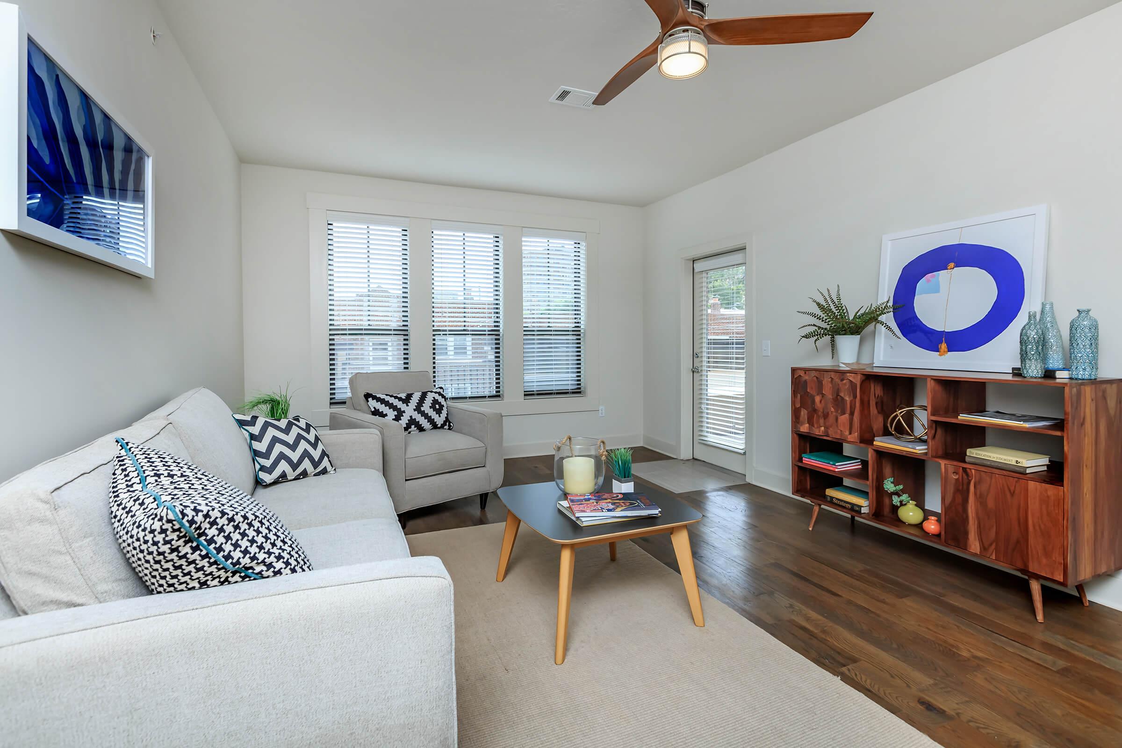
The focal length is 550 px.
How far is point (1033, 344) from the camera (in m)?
2.383
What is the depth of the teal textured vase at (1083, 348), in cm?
225.8
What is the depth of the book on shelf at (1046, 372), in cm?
228.7
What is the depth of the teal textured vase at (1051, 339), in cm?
233.6
